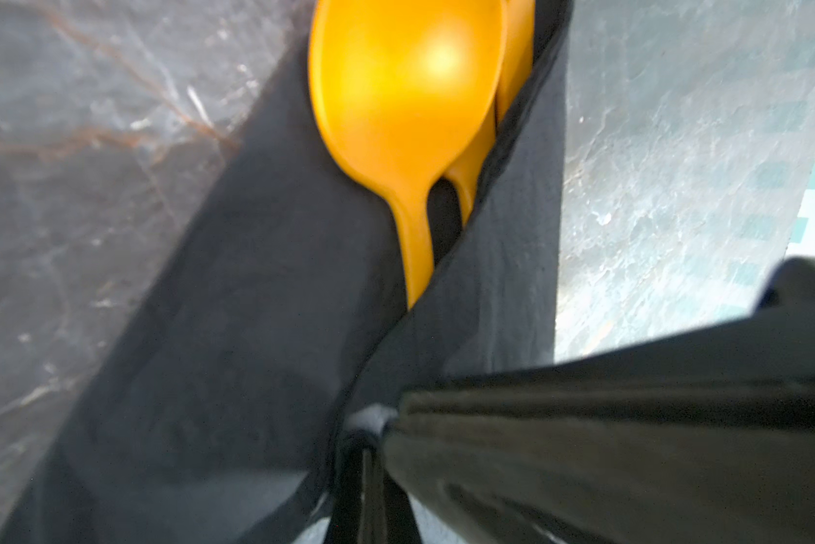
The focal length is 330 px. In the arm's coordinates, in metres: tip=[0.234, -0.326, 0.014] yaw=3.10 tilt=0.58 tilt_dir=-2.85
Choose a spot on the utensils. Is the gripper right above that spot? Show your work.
Utensils: pixel (403, 91)
Spot straight below the gripper: (359, 460)
Error right in the picture ≈ 0.005 m
Error up in the picture ≈ 0.091 m
Picture right, in the arm's axes = (cos(yaw), sin(yaw)) = (cos(3.10), sin(3.10)) = (-0.999, 0.042)
Picture up, in the arm's axes = (-sin(yaw), cos(yaw)) = (-0.042, -0.999)
Move = error right · picture right + error up · picture up = 0.005 · (-0.999, 0.042) + 0.091 · (-0.042, -0.999) = (-0.009, -0.091) m
Goal = tip + move = (0.234, -0.326) + (-0.009, -0.091) = (0.225, -0.417) m
Length of the move = √((-0.009)² + (-0.091)²) = 0.091 m
Lined up (within 0.02 m)? 0.091 ≥ 0.02, so no
